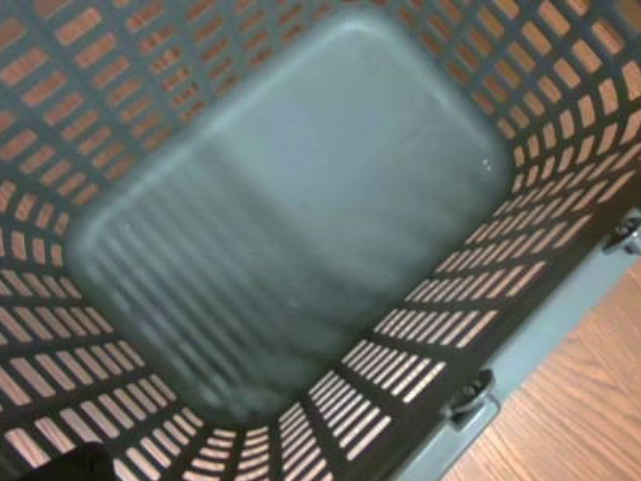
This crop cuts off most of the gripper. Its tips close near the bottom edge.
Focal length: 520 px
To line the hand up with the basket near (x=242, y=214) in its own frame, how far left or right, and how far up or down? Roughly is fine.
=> left by 12 cm and down by 7 cm
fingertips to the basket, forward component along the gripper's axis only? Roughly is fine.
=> 36 cm
